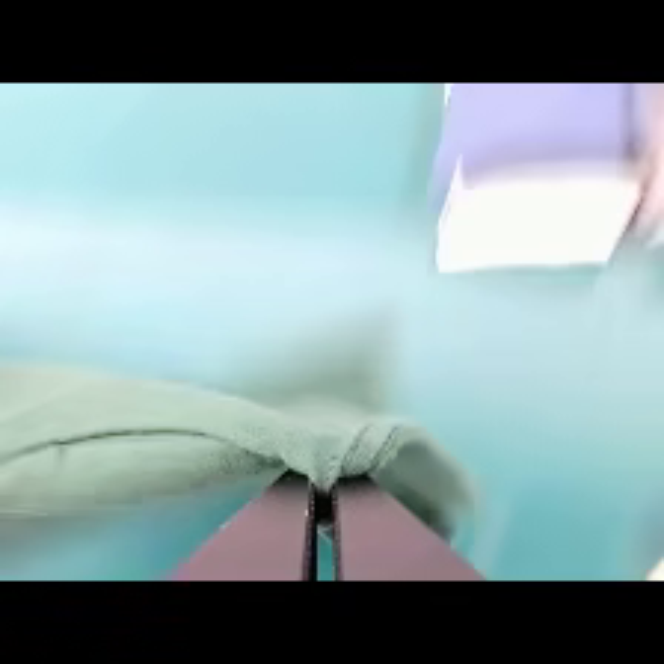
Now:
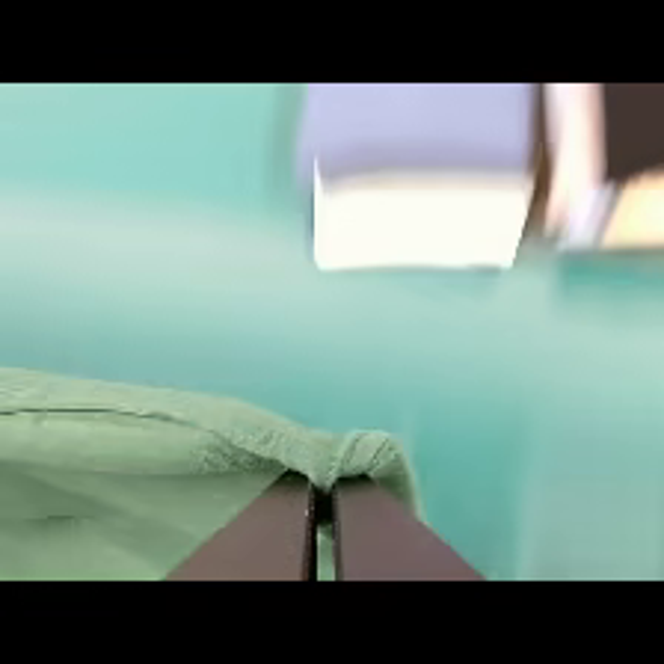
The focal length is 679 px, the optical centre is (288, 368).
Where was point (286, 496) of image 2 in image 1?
on the gripper
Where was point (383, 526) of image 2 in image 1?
on the gripper
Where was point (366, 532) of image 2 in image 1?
on the gripper
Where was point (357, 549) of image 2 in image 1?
on the gripper
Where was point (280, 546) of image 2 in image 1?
on the gripper
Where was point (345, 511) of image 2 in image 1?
on the gripper
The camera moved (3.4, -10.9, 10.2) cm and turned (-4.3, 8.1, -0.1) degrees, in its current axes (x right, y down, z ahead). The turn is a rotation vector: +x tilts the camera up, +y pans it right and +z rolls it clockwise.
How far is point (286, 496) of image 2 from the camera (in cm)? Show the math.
Same point in image 1: it moves with the camera, so can't triangulate
Depth by eye ≈ 13.8 cm
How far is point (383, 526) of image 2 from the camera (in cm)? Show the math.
Same point in image 1: it moves with the camera, so can't triangulate
Depth by eye ≈ 12.3 cm
